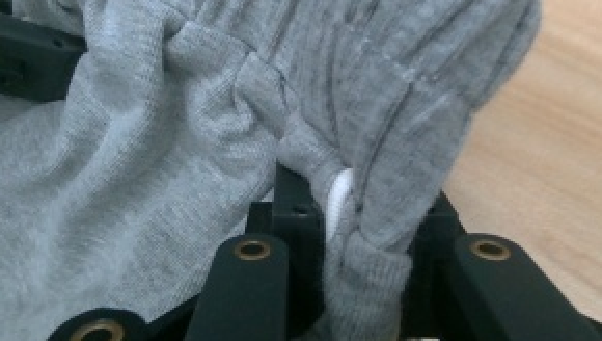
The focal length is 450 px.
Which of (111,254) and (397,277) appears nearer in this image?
(397,277)

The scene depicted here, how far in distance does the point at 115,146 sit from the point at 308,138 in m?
0.054

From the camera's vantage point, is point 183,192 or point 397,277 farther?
point 183,192

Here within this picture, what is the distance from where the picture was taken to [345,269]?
78 millimetres

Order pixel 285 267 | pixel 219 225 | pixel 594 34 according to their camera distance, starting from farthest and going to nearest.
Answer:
pixel 594 34
pixel 219 225
pixel 285 267

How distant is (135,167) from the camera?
4.60 inches

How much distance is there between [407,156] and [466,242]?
0.017m

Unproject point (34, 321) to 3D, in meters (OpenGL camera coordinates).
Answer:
(-0.071, -0.040, -0.122)

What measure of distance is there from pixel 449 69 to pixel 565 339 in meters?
0.039

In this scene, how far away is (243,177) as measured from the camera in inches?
4.30

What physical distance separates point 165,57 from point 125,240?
0.050 meters

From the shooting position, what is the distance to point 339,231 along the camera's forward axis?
79 mm

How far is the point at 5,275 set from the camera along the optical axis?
132 millimetres

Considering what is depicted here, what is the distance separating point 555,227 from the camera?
137 millimetres

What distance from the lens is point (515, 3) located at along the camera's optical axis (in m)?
0.064

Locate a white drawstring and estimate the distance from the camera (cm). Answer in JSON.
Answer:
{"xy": [341, 198], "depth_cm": 8.1}

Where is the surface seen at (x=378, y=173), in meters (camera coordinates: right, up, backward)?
(0.013, 0.000, -0.076)

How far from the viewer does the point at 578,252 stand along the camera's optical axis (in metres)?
0.134
